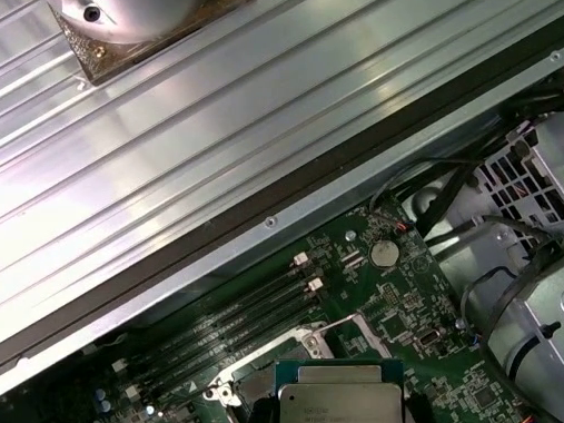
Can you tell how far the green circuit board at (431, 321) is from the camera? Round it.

Estimated at 31 centimetres.

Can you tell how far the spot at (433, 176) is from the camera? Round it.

Estimated at 34 centimetres.

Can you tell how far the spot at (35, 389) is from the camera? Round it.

Estimated at 29 centimetres.

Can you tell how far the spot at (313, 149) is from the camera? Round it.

Estimated at 36 centimetres.

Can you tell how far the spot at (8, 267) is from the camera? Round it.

Estimated at 38 centimetres.

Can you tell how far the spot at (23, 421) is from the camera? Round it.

Estimated at 27 centimetres.

